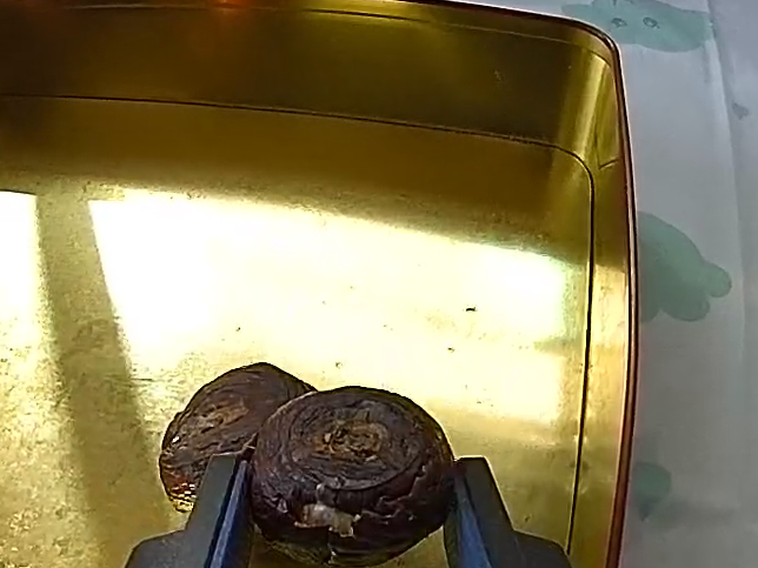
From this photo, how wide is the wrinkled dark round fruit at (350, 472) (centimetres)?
3.1
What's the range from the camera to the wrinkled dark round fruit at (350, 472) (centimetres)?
10.8
